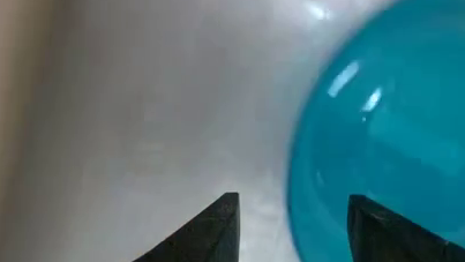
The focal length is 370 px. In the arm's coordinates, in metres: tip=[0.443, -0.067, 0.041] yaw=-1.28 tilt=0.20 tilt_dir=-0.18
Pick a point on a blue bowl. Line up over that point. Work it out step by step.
Blue bowl: at (454, 127)
Spot straight below the gripper: (273, 171)
Error right in the picture ≈ 0.073 m
Error up in the picture ≈ 0.019 m
Picture right, in the arm's axes = (cos(yaw), sin(yaw)) = (cos(-1.28), sin(-1.28)) = (0.287, -0.958)
Picture up, in the arm's axes = (-sin(yaw), cos(yaw)) = (0.958, 0.287)
Move = error right · picture right + error up · picture up = 0.073 · (0.287, -0.958) + 0.019 · (0.958, 0.287) = (0.039, -0.064) m
Target = tip + move = (0.443, -0.067) + (0.039, -0.064) = (0.482, -0.131) m
Length of the move = √(0.039² + (-0.064)²) = 0.075 m
Lined up to begin with (within 0.02 m)? 0.075 ≥ 0.02, so no
